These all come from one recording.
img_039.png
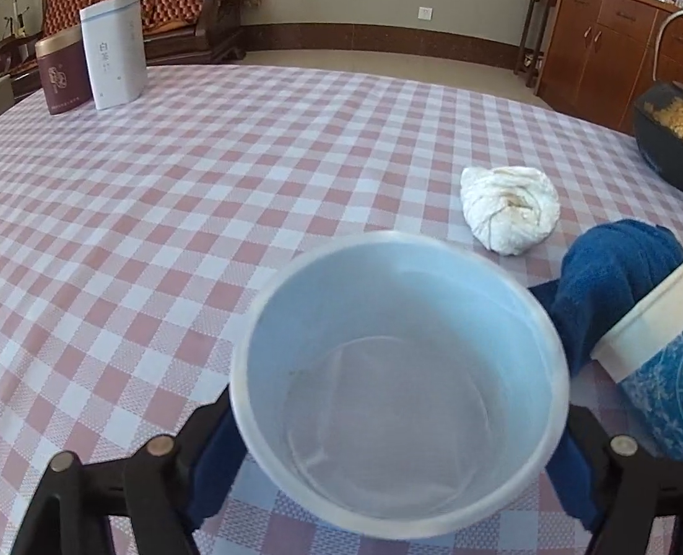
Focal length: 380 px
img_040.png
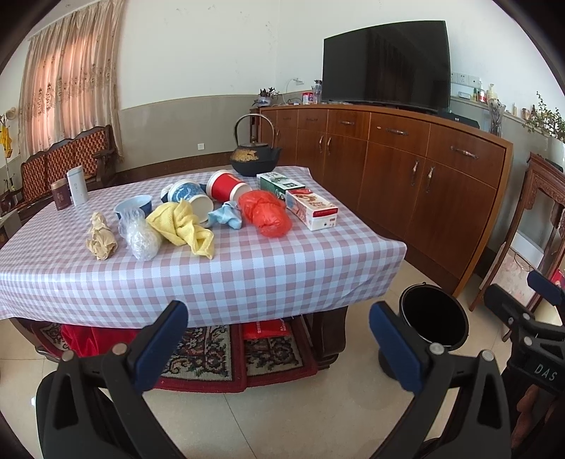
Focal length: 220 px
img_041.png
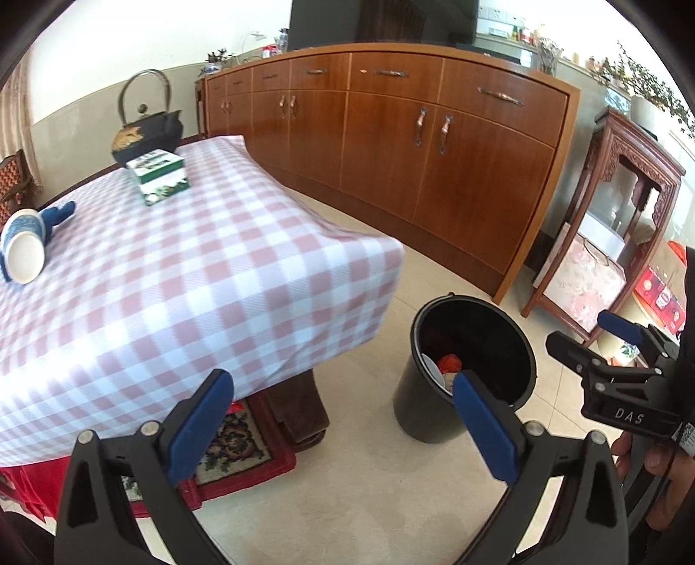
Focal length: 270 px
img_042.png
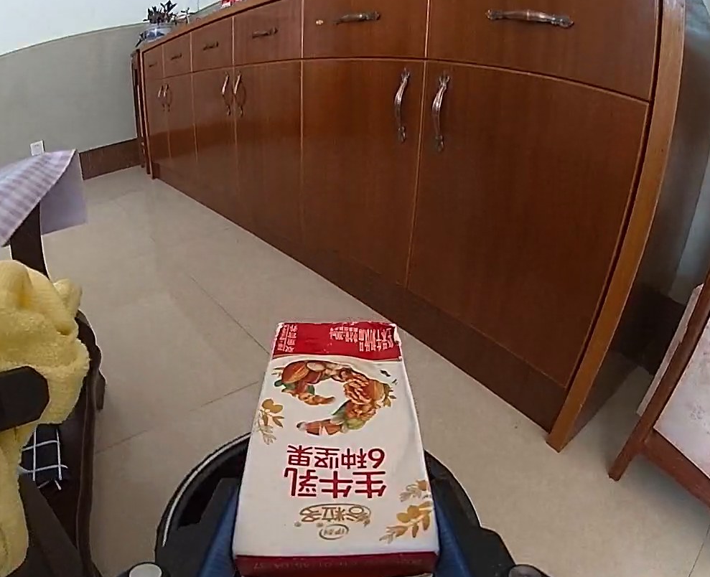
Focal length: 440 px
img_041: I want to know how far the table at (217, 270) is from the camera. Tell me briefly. 14.3cm, roughly.
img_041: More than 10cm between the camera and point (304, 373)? Yes.
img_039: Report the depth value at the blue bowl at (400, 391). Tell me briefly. About 12.3cm from the camera.
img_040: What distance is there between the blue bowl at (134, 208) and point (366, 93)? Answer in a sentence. It comes to 160.0cm.
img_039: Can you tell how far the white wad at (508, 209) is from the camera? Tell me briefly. Approximately 17.5cm.
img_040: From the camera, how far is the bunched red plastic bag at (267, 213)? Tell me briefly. 31.2cm.
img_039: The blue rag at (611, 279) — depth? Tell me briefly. Looks like 11.0cm.
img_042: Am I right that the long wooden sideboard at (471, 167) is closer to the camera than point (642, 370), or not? Yes.
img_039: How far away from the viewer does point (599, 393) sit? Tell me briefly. Close to 12.6cm.
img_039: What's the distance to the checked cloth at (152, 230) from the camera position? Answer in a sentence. The depth is 19.4cm.
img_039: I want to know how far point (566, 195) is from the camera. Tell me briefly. Roughly 22.7cm from the viewpoint.
